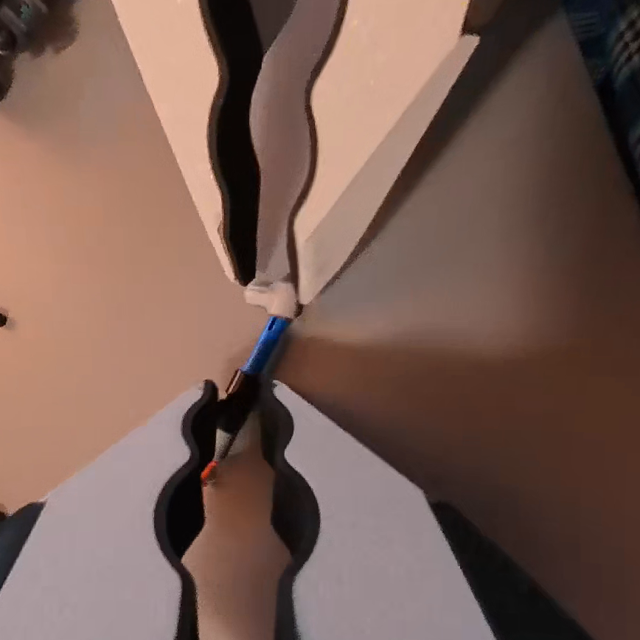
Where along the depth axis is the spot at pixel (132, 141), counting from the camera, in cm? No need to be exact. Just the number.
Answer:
19
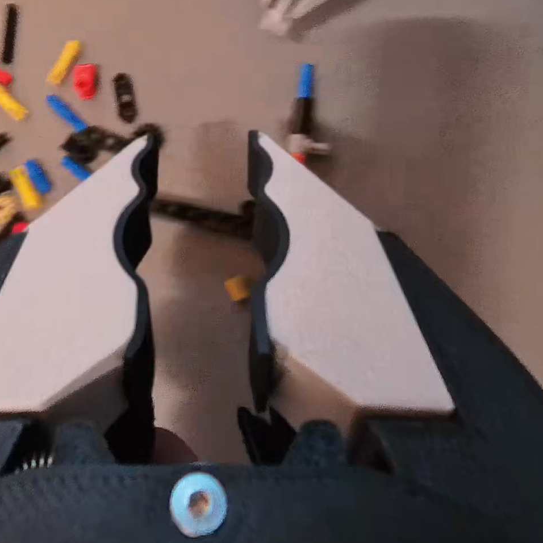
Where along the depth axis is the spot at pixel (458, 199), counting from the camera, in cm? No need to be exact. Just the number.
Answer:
19
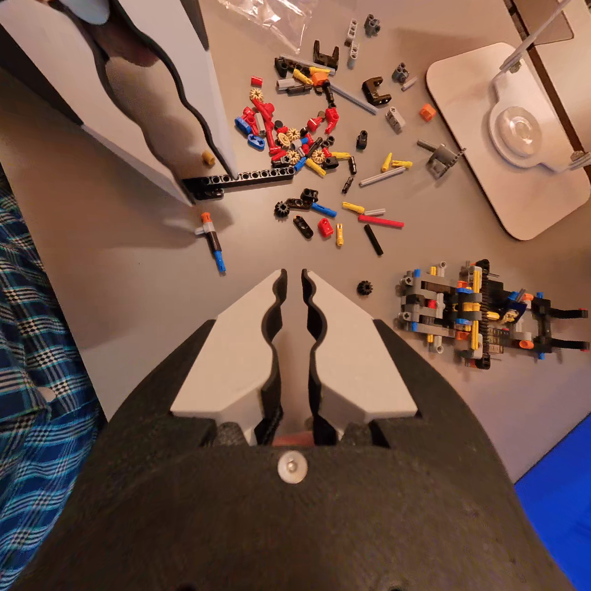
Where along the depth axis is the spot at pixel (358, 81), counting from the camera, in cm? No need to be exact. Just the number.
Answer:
26
